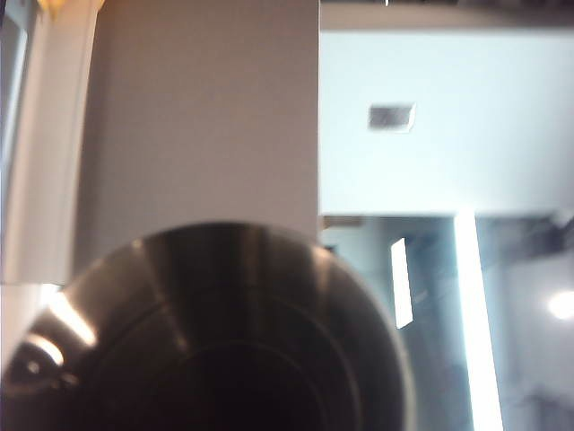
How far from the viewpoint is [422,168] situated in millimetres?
2016

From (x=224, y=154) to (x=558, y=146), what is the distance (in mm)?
1965

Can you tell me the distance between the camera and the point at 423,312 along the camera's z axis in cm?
361.7

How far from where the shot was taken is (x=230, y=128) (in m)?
0.515

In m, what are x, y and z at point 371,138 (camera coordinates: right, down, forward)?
(0.376, -0.356, 1.928)

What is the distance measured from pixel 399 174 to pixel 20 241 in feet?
5.927

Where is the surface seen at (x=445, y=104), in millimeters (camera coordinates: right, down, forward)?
(680, -486, 1818)

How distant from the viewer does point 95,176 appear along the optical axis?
1.677 feet

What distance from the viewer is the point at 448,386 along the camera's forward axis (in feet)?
11.181

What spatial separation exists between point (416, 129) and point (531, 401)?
2.151 m

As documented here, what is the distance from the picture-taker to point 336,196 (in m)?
2.127

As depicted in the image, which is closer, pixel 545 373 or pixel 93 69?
pixel 93 69

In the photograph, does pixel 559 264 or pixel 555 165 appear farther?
pixel 559 264

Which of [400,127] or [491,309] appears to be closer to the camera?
[400,127]

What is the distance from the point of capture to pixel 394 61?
5.594ft

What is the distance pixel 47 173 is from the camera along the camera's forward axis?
1.572ft

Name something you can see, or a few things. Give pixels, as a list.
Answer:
- jigger (202, 331)

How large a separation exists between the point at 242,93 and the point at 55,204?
0.850 ft
